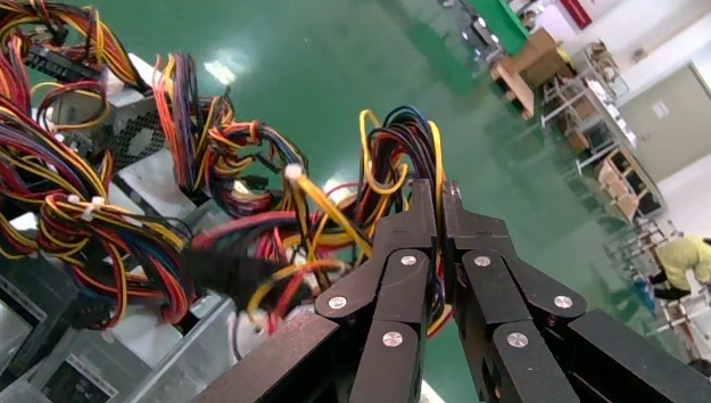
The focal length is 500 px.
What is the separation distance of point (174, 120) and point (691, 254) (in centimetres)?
594.7

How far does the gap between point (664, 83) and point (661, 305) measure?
3.252 meters

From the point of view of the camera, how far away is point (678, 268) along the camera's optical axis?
5052 millimetres

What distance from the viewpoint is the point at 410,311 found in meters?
0.097

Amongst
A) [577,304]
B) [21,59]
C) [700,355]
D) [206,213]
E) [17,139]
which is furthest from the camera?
[700,355]

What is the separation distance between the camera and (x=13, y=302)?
33.4 cm

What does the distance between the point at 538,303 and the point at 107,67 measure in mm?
468

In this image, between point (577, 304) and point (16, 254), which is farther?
point (16, 254)

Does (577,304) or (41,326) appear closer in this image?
(577,304)

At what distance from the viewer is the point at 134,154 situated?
19.64 inches

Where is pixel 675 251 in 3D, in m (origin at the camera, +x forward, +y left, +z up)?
(5.091, -3.491, -0.544)

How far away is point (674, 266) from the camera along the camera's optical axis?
16.648 ft

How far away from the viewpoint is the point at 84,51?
1.499 feet

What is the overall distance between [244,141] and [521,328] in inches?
14.49

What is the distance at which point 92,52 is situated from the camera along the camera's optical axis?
45.0cm

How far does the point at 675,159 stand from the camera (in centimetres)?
672.6

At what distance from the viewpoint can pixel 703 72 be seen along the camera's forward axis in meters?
6.435

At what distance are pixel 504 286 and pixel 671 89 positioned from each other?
26.271 ft

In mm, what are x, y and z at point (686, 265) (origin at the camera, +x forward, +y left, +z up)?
(5020, -3573, -698)

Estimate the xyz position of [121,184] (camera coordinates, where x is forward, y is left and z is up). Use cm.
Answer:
(43.1, 19.3, 1.4)

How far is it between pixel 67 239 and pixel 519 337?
31.8cm

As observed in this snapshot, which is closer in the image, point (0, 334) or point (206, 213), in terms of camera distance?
point (0, 334)

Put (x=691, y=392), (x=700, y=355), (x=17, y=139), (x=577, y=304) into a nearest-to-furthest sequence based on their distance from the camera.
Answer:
(x=691, y=392)
(x=577, y=304)
(x=17, y=139)
(x=700, y=355)
